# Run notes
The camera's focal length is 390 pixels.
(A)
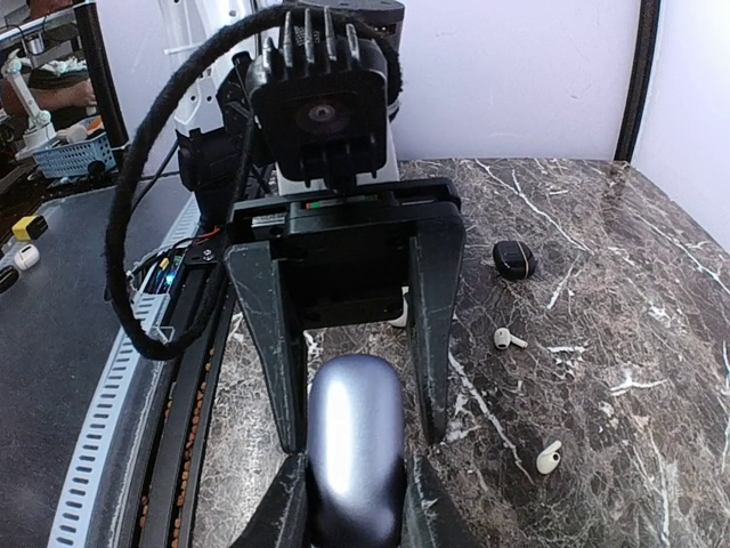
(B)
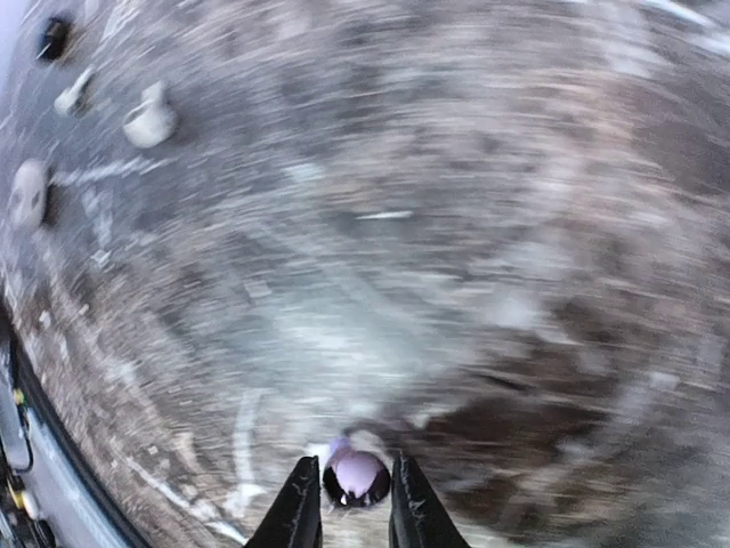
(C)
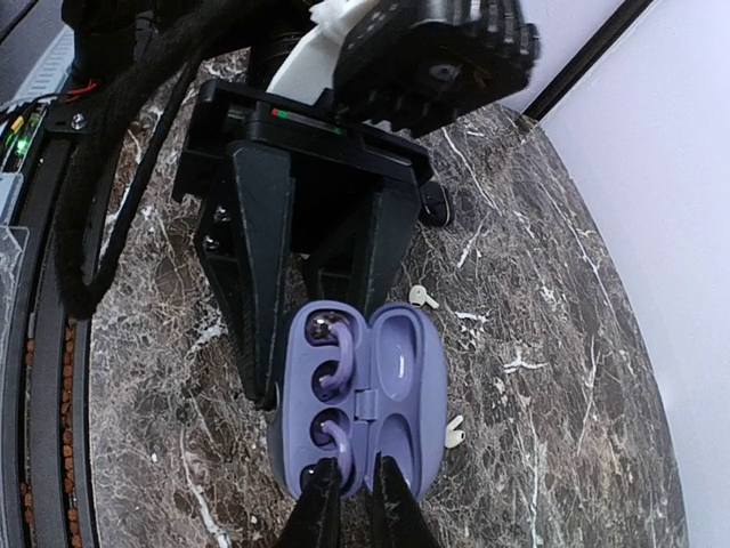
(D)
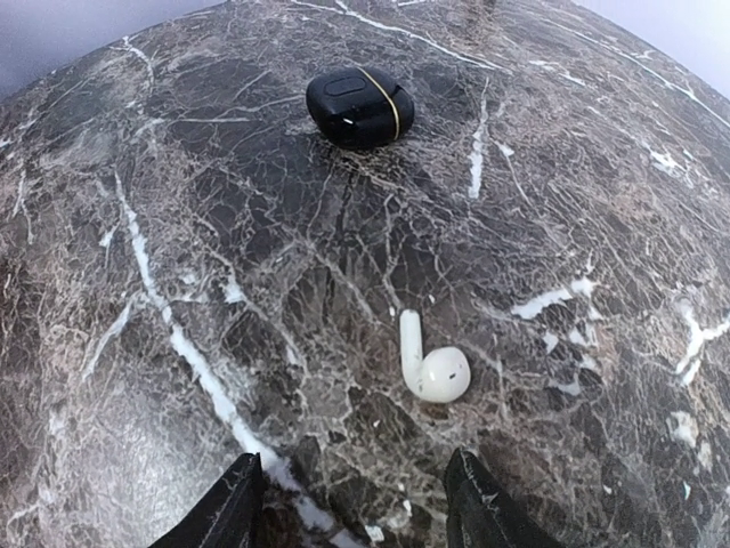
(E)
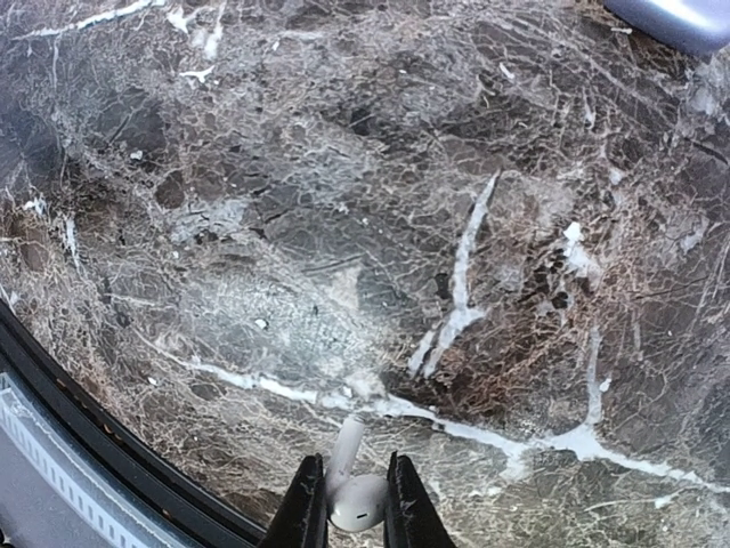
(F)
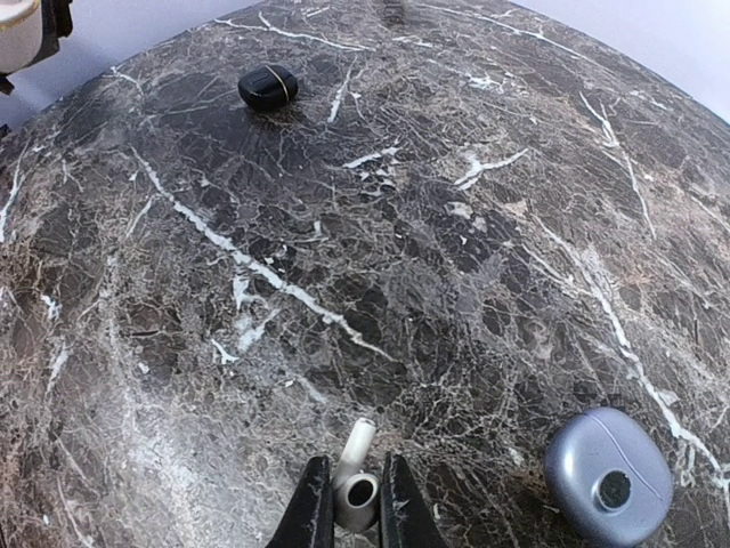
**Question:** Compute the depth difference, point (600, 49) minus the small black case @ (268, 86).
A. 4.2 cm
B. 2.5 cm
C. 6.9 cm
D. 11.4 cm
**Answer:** C.

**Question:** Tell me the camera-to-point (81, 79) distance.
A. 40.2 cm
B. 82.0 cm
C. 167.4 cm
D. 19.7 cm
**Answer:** A.

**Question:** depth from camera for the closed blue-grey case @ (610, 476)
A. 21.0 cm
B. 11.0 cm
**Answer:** B.

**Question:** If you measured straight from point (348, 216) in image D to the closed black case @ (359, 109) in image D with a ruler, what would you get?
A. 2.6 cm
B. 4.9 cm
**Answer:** B.

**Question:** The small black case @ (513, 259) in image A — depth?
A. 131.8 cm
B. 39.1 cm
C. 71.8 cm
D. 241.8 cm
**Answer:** B.

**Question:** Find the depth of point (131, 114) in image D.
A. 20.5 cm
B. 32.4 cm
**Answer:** A.

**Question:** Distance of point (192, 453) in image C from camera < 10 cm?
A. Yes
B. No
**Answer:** B.

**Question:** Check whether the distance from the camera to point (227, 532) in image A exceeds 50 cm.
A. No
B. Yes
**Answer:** A.

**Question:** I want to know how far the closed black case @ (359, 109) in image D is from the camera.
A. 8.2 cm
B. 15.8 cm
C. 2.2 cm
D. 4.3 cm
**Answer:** B.

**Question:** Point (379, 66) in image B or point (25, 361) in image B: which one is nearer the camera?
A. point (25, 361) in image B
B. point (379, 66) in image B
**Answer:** B.

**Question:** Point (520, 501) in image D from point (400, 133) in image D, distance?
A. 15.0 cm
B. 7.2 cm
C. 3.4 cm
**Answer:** A.

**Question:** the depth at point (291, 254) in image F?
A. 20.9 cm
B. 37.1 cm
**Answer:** A.

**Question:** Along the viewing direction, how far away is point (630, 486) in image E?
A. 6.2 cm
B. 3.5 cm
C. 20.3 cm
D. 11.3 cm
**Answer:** D.

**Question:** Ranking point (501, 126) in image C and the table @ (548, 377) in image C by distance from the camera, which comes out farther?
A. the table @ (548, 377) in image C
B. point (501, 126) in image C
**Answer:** B.

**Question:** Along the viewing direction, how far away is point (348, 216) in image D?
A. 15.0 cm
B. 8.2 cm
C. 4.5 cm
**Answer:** A.

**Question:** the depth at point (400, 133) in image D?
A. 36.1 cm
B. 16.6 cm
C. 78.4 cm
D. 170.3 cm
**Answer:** B.

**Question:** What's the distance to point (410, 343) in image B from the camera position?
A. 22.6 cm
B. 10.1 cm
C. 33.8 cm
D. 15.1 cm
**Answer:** B.

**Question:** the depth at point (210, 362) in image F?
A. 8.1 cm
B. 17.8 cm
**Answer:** B.

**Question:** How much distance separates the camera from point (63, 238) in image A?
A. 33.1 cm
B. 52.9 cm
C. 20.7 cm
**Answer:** B.

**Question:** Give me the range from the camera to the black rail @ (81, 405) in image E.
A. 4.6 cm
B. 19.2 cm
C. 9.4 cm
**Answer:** B.

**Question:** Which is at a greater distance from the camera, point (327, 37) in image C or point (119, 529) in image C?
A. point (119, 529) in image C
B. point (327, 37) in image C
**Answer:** A.

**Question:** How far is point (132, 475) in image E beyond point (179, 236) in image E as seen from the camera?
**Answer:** 3.0 cm

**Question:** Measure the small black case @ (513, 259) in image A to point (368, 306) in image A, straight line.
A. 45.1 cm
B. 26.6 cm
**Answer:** B.

